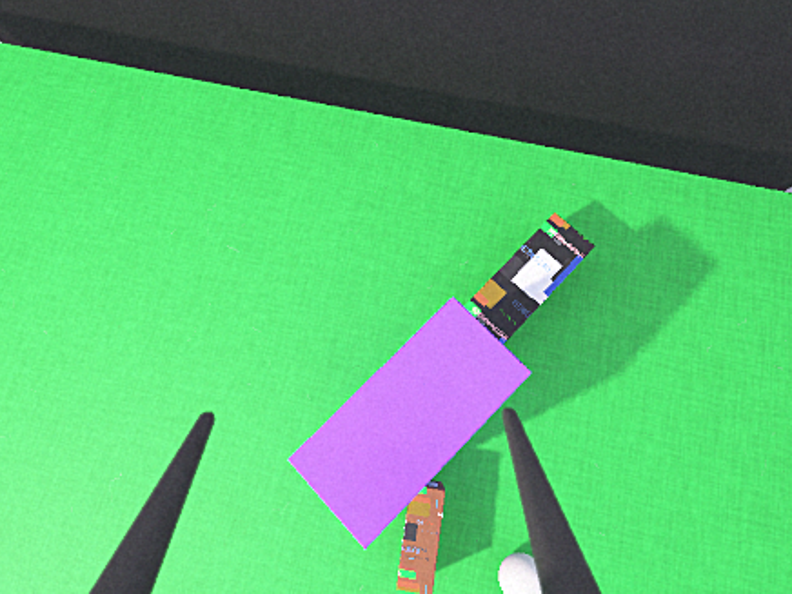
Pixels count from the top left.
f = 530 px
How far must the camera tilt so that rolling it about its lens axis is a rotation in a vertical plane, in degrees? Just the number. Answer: 77
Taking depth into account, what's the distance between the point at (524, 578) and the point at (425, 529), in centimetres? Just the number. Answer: 9.7
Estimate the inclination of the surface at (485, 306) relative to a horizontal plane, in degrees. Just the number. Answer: 0
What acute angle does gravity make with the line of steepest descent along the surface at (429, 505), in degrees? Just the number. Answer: 90
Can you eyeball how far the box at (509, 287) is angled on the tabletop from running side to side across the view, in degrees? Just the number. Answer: 45
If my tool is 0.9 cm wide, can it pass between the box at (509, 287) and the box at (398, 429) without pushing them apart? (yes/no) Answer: Yes
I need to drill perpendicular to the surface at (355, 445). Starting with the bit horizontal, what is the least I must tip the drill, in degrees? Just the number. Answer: 90
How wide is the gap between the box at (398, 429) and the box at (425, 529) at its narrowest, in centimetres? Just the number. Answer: 0.7
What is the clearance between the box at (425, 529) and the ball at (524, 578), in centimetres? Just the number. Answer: 6.0
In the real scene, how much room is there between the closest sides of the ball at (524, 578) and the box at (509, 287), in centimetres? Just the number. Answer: 17.4
